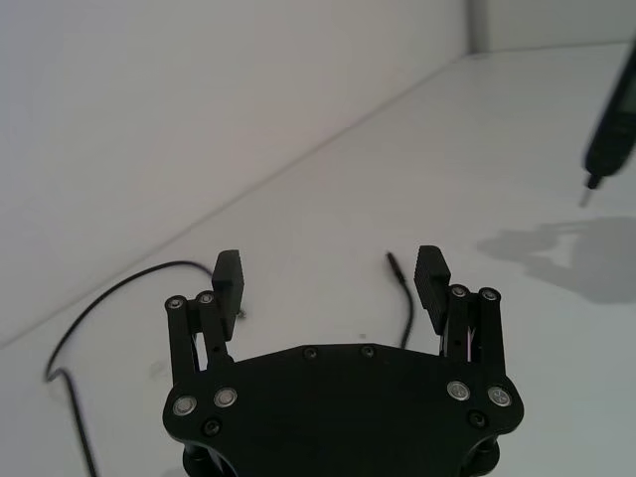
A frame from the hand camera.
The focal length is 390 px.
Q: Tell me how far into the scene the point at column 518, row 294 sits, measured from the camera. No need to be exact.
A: In this image, the depth of the point at column 518, row 294 is roughly 0.30 m.
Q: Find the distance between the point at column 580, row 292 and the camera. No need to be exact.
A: The estimated depth of the point at column 580, row 292 from the camera is 0.28 m.
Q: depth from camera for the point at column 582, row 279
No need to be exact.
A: The point at column 582, row 279 lies at roughly 0.29 m from the camera.
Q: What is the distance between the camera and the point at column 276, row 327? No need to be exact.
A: The camera sees the point at column 276, row 327 at a depth of 0.36 m.
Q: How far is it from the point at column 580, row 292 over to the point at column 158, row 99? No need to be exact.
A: A straight line from the point at column 580, row 292 to the point at column 158, row 99 would be 0.46 m long.
